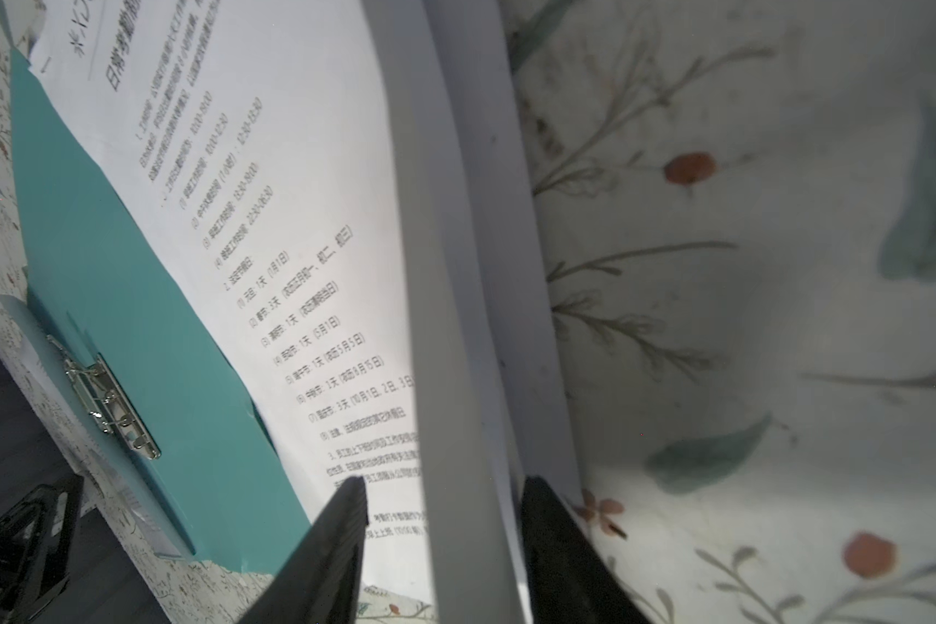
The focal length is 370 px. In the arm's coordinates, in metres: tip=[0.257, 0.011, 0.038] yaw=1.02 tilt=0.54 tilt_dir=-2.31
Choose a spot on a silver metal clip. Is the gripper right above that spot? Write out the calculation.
Silver metal clip: at (93, 381)
Where the gripper would land: (487, 426)
Offset right in the image ≈ -0.349 m
Offset up in the image ≈ -0.101 m, ignoring height (the point only appears above the landing spot because of the viewpoint)
Image right, in the arm's axes = (cos(yaw), sin(yaw)) = (cos(1.02), sin(1.02)) = (0.523, 0.852)
Image up, in the arm's axes = (-sin(yaw), cos(yaw)) = (-0.852, 0.523)
Move = offset right × image right + offset up × image up = -0.349 × (0.523, 0.852) + (-0.101) × (-0.852, 0.523) = (-0.096, -0.350) m
New position = tip + move = (0.257, 0.011) + (-0.096, -0.350) = (0.161, -0.339) m
Distance to move = √((-0.096)² + (-0.350)²) = 0.363 m
Lined up (within 0.02 m)? 0.363 ≥ 0.02, so no
